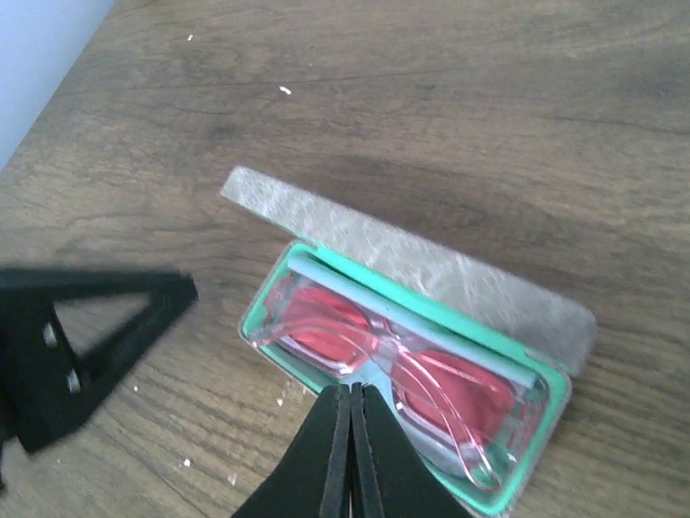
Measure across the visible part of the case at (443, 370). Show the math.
Actual span ~ 16.2 cm
Endpoints: (260, 287), (557, 422)
Span in the image = sqrt((557 - 260)**2 + (422 - 287)**2) = 326 px
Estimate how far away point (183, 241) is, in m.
0.32
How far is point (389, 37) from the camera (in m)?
0.32
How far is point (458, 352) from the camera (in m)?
0.19
